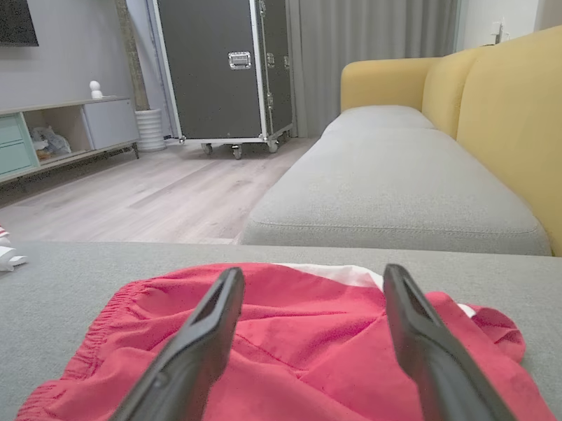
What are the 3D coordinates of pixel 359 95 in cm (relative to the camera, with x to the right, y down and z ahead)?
(58.6, -84.9, 262.7)

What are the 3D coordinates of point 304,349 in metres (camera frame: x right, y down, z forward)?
(0.016, 0.093, 0.221)

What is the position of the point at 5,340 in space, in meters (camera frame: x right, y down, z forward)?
(-0.233, 0.110, 0.294)

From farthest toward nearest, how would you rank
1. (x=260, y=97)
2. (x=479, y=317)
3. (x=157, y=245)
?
(x=260, y=97) → (x=157, y=245) → (x=479, y=317)

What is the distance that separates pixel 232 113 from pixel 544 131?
88.32 inches

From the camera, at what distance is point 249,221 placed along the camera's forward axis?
2.204 feet

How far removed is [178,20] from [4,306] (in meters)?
2.592

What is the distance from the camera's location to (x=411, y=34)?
313.8cm

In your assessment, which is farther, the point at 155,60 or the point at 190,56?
the point at 155,60

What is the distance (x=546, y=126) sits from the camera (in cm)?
64.3

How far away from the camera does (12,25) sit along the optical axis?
7.591 ft

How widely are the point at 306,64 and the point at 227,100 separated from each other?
119.9cm

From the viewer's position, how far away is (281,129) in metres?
3.015

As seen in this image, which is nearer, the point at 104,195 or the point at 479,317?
the point at 479,317

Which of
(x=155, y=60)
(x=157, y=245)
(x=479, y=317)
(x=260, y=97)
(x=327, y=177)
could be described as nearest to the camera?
(x=479, y=317)

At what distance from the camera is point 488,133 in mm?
998

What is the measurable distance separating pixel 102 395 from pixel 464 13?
3380mm

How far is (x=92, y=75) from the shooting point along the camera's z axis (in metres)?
3.016

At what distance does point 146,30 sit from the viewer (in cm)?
358.6

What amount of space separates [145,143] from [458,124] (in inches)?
106.42

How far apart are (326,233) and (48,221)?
5.406 feet

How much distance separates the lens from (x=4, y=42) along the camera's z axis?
2.270 m
